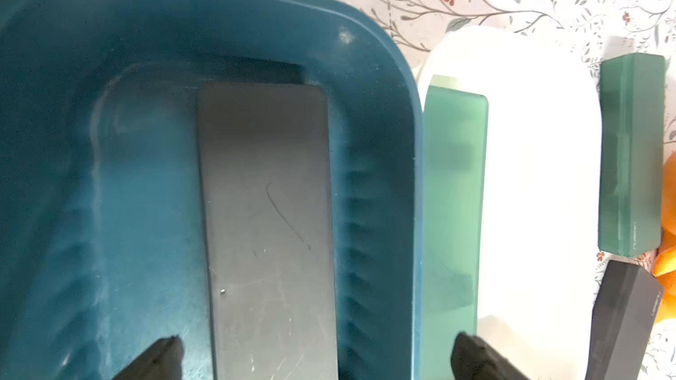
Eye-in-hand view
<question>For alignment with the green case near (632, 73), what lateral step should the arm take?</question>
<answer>0.303 m to the right</answer>
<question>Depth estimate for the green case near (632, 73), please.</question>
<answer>0.296 m</answer>
